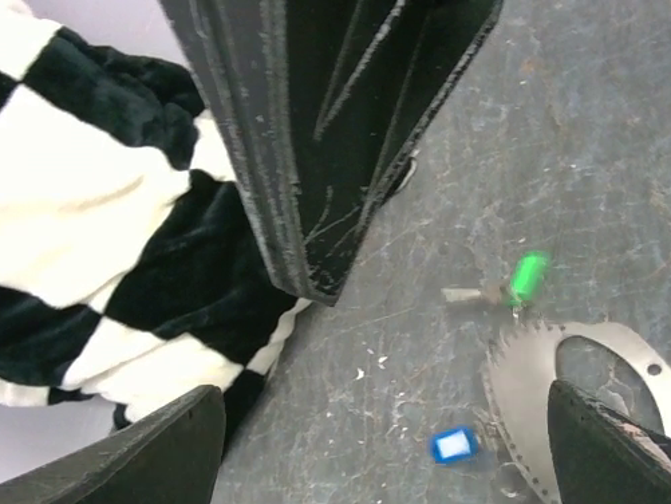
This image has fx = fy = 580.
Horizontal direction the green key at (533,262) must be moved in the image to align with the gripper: left.
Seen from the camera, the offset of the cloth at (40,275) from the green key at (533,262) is 392 millimetres to the left, 12 millimetres down and 16 millimetres back.
